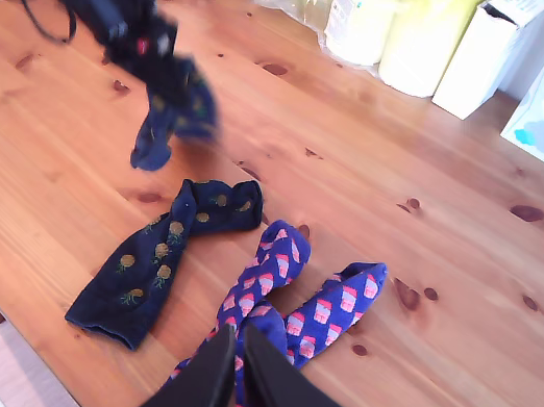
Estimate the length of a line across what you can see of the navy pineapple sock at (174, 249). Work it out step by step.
Physical size ≈ 22.9 cm
Endpoints: (95, 330), (242, 182)
Apparent size = √((242 − 95)² + (330 − 182)²) = 209 px
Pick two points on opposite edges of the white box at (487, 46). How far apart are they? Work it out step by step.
Physical size ≈ 6.4 cm
Endpoints: (465, 32), (508, 59)
Apparent size = √((508 − 465)² + (59 − 32)²) = 51 px
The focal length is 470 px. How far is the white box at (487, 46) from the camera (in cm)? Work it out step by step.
Depth = focal length × physical size ÷ apparent size = 470 × 6.4 ÷ 51 = 59.0 cm
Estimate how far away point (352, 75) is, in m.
0.74
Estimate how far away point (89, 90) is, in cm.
68.3
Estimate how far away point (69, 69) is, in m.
0.71
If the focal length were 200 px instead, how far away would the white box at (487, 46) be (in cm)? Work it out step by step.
Depth = focal length × physical size ÷ apparent size = 200 × 6.4 ÷ 51 = 25.1 cm
